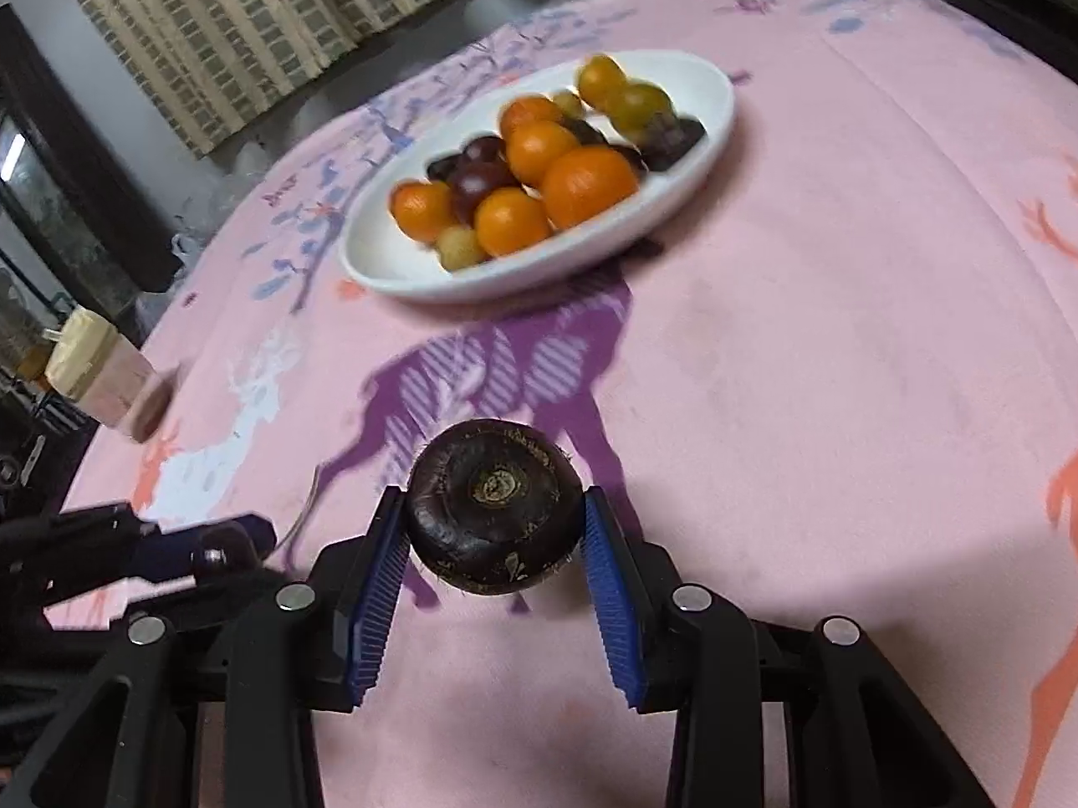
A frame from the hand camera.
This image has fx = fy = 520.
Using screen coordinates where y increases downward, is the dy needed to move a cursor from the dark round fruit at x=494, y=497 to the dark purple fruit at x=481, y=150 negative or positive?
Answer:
negative
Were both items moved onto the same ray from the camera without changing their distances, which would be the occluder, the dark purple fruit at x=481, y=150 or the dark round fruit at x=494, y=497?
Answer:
the dark round fruit
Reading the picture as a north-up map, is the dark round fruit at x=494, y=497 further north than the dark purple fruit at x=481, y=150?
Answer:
no
